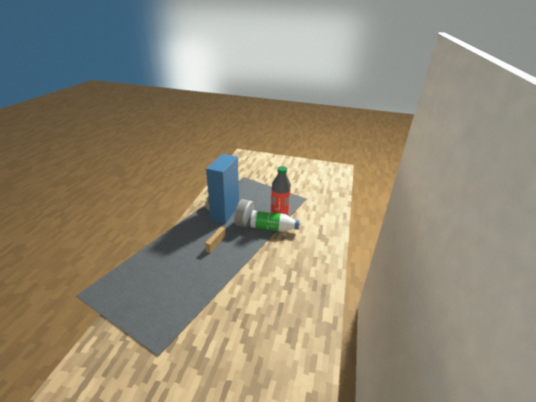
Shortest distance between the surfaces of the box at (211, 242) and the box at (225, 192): 5.5 cm
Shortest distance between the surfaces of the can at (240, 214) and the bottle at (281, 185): 5.5 cm
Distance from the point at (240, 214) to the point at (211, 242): 12.3 cm
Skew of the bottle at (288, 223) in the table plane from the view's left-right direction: 10°
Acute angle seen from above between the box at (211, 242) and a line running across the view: 65°
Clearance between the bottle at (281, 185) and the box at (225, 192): 11.7 cm
